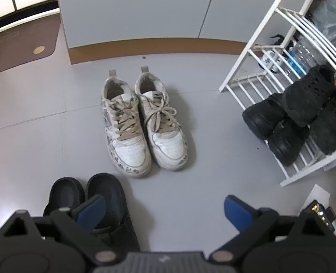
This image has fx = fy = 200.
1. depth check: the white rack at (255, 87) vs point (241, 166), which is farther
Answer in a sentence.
Measured from the camera, the farther of the white rack at (255, 87) and point (241, 166) is the white rack at (255, 87).
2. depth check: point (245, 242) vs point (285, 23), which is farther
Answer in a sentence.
Measured from the camera, the farther of point (245, 242) and point (285, 23) is point (285, 23).
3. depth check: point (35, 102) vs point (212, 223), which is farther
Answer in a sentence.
Measured from the camera, the farther of point (35, 102) and point (212, 223) is point (35, 102).
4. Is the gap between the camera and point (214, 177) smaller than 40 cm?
No.
